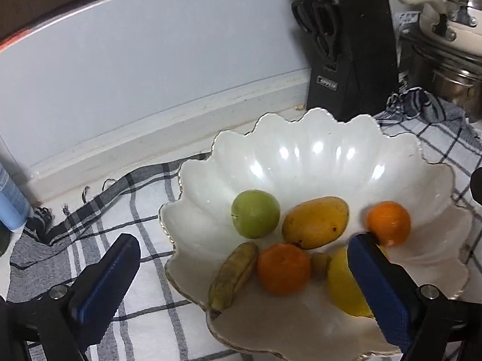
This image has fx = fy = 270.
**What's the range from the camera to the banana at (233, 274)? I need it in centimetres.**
18.7 cm.

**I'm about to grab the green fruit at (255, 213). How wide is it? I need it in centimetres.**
4.7 cm.

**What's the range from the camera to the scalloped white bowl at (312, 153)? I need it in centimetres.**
32.2 cm.

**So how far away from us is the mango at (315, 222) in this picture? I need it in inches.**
9.2 in.

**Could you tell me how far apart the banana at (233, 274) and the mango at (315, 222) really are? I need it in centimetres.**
9.1 cm.

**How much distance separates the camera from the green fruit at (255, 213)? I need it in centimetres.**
24.5 cm.

